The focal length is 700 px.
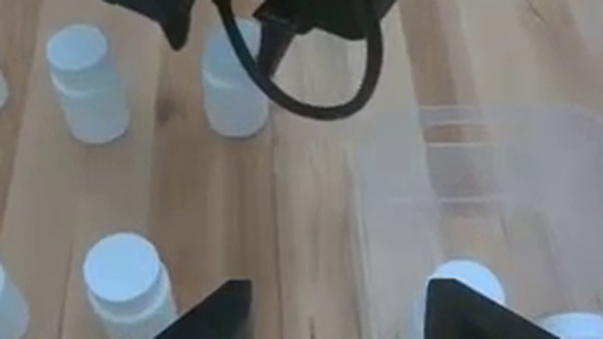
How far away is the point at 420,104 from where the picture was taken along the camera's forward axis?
18.88 inches

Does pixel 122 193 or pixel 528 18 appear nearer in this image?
pixel 122 193

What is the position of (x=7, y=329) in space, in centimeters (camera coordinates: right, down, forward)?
(-15.4, 8.3, 35.8)

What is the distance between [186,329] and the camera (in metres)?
0.084

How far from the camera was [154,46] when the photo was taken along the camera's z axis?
1.627ft

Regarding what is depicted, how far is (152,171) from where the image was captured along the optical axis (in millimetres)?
438

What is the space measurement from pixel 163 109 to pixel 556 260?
0.264m

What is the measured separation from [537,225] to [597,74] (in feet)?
0.458

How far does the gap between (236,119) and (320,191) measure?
0.069 metres

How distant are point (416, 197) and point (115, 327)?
199 mm

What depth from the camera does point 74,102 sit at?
41.1 cm

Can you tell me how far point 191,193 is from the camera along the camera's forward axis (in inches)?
16.96

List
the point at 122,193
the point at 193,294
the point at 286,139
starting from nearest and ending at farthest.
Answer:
the point at 193,294, the point at 122,193, the point at 286,139

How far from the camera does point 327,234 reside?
0.421 meters

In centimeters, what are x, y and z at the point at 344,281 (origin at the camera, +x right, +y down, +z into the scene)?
(2.4, 6.5, 40.4)

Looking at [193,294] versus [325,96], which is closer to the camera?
[193,294]

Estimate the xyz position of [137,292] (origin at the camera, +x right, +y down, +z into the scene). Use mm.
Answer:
(-76, 57, 319)

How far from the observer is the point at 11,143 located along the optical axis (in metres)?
0.444

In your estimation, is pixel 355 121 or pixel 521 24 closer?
pixel 355 121

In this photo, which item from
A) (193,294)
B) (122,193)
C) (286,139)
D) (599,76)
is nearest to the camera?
(193,294)

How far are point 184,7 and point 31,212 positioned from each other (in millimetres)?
193

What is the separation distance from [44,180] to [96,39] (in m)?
0.096

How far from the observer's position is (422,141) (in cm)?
46.2
